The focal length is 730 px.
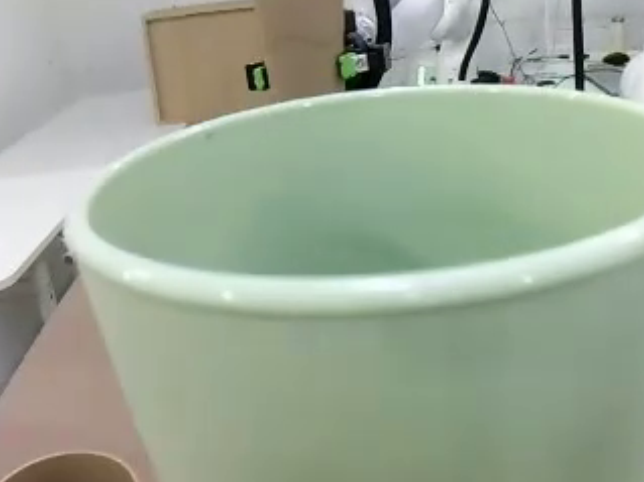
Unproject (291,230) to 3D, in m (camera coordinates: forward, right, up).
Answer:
(0.124, -0.005, 0.002)

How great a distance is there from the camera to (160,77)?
2.250 metres

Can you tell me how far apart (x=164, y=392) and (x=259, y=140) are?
57 mm

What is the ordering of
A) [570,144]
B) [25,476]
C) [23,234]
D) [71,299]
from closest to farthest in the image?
[570,144]
[25,476]
[71,299]
[23,234]

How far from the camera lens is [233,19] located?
2.134 m

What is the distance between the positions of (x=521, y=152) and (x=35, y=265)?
1179 millimetres

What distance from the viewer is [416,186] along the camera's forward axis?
0.125 m

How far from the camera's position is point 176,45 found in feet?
7.177

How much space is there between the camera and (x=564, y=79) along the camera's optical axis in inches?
91.49

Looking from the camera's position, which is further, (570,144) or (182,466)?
(570,144)

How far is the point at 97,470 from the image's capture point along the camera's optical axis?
37.3cm

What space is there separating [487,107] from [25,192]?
1.503 metres

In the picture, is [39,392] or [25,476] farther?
[39,392]

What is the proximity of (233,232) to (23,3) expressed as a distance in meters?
3.122

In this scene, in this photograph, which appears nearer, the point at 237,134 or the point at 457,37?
the point at 237,134

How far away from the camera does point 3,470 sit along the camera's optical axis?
0.610 metres

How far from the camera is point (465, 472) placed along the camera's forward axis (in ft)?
0.217

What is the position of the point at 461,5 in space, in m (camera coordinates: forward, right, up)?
(1.787, 0.354, 0.606)

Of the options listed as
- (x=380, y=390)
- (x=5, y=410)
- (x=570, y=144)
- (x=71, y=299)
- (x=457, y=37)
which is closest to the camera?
(x=380, y=390)

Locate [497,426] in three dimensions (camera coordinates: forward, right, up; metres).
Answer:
(0.064, 0.016, -0.017)

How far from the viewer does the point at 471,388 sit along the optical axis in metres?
0.062

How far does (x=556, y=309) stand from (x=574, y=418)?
14 millimetres
